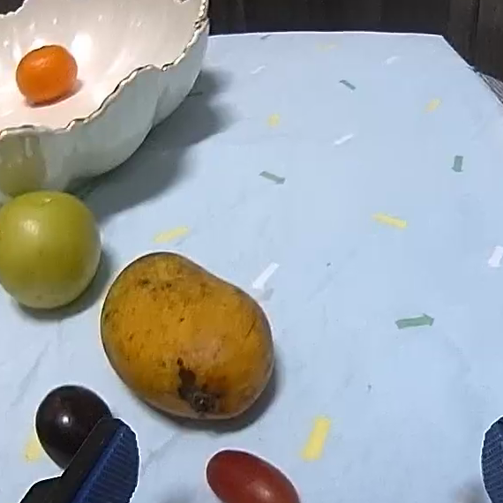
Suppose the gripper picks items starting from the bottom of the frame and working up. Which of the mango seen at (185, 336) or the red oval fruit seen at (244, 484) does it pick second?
The mango.
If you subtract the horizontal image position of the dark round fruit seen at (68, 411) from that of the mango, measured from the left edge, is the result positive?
Yes.
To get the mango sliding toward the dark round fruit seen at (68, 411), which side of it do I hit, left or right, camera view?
Right.
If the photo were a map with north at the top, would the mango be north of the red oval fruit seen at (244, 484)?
Yes.
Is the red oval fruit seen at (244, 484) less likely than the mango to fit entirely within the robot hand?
No.
